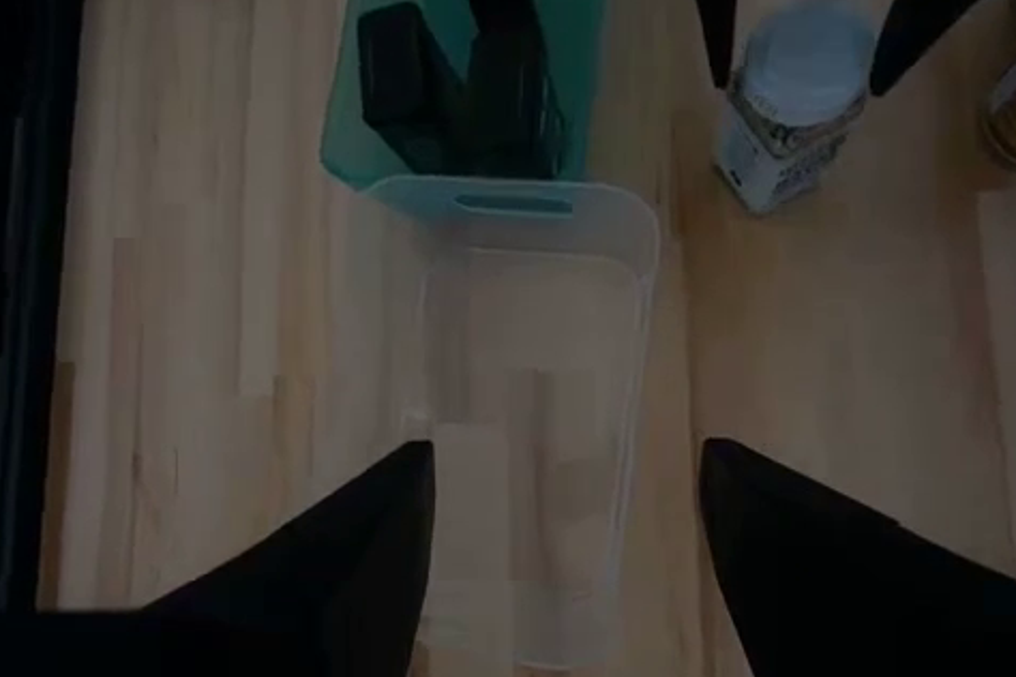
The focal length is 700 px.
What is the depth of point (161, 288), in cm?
43.1
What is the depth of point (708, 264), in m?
0.359
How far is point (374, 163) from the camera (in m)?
0.333
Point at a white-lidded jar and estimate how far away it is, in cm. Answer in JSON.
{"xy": [796, 95], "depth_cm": 25.3}
